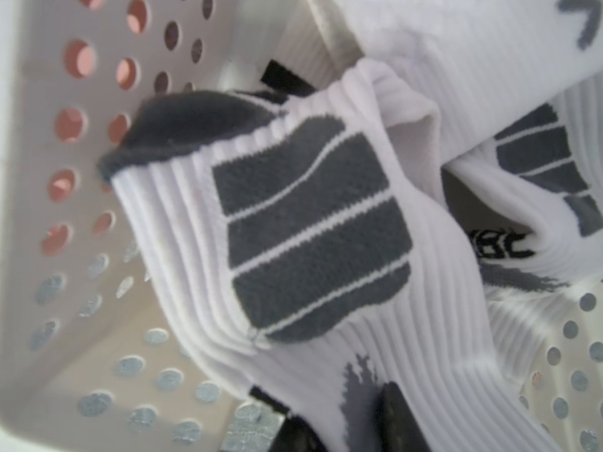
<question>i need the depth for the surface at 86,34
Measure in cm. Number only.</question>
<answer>7.9</answer>
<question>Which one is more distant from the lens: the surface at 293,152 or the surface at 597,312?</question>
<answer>surface at 597,312</answer>
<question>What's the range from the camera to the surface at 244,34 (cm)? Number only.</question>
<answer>13.5</answer>
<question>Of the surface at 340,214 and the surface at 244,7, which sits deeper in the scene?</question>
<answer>surface at 244,7</answer>
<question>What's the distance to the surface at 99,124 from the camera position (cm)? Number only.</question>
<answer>9.2</answer>
